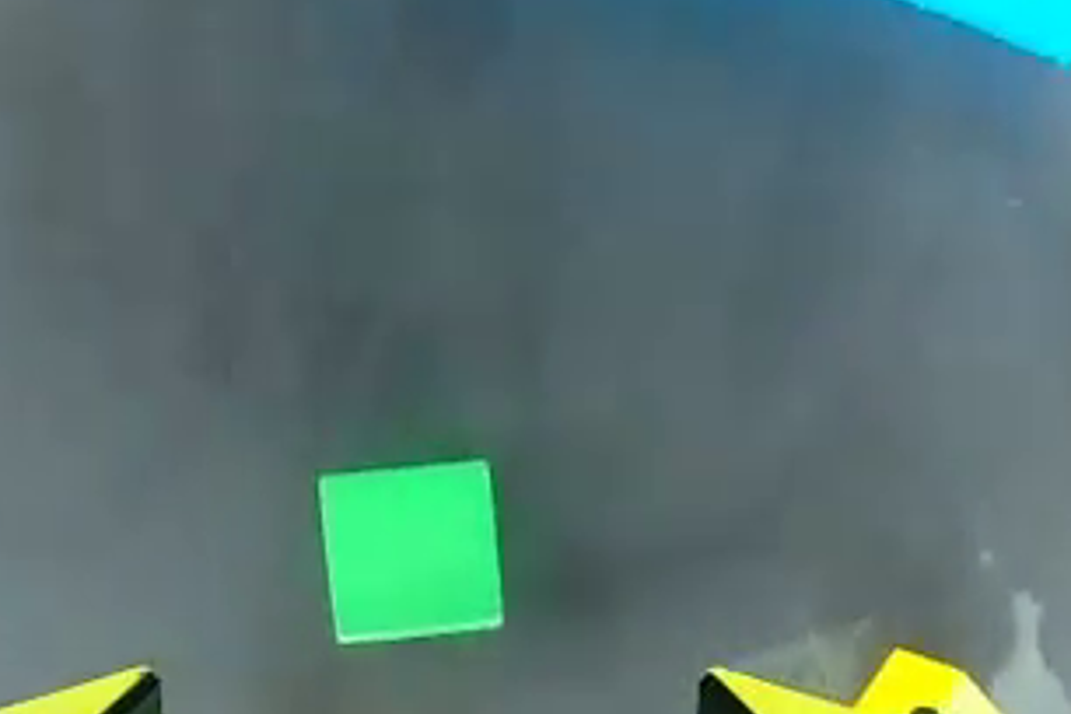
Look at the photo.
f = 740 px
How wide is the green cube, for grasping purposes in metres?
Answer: 0.029 m
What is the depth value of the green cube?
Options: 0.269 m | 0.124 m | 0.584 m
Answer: 0.124 m
